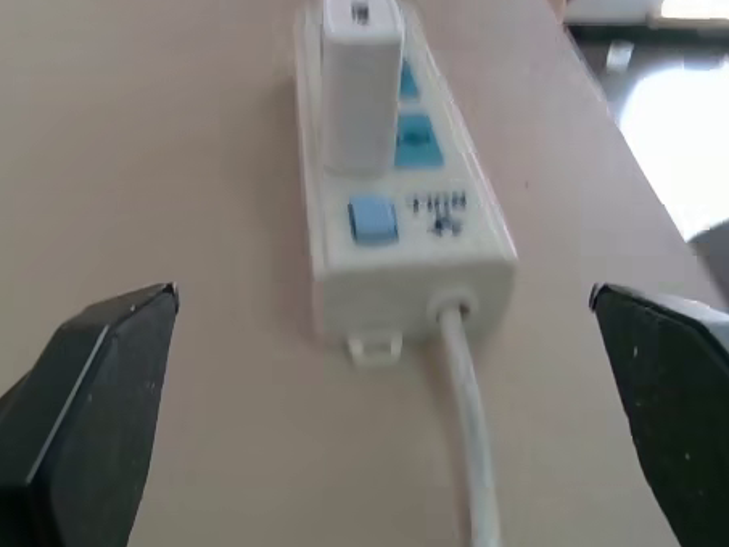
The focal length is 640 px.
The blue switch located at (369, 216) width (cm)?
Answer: 1.3 cm.
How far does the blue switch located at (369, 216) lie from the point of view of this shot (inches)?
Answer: 7.0 in.
